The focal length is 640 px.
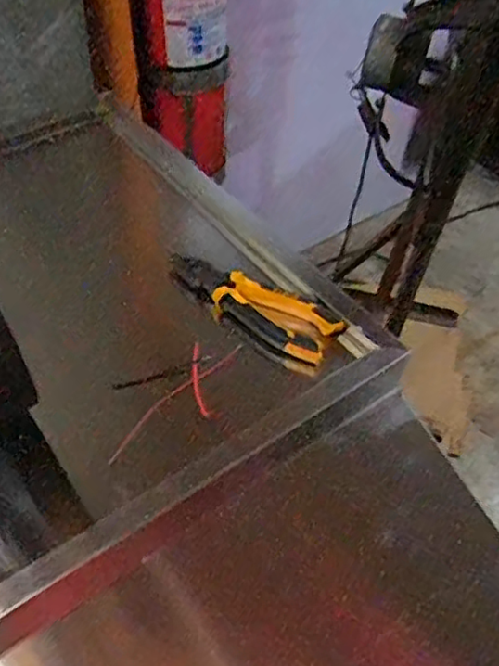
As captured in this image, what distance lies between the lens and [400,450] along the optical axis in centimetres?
55.4

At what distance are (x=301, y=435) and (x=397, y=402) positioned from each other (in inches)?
3.53

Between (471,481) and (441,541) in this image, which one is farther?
(471,481)

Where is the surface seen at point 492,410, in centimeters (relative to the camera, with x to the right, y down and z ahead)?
(67.9, 21.7, 180.4)

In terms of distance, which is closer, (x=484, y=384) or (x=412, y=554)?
(x=412, y=554)

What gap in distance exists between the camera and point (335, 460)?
1.868 feet

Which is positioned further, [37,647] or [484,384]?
[484,384]

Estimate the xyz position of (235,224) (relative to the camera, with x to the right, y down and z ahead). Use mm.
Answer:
(-15, -109, 663)

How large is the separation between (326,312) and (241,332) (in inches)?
2.97

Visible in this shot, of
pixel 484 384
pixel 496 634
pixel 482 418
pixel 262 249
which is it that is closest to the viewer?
pixel 496 634

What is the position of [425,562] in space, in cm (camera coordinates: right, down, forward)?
(15.4, 20.1, 55.6)

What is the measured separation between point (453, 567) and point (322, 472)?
5.35 inches

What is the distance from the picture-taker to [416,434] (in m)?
0.551

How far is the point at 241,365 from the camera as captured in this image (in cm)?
57.2

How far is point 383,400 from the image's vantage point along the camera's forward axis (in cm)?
54.8

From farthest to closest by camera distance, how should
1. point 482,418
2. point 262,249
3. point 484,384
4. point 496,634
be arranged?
1. point 484,384
2. point 482,418
3. point 262,249
4. point 496,634

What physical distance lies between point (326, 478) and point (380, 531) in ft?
0.222

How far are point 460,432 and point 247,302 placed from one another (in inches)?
57.80

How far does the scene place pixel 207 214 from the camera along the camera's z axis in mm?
679

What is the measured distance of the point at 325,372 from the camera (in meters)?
0.531

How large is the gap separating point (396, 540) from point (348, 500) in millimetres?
54

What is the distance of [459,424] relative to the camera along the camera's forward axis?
1.859 metres

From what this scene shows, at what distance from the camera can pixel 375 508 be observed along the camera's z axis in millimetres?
565
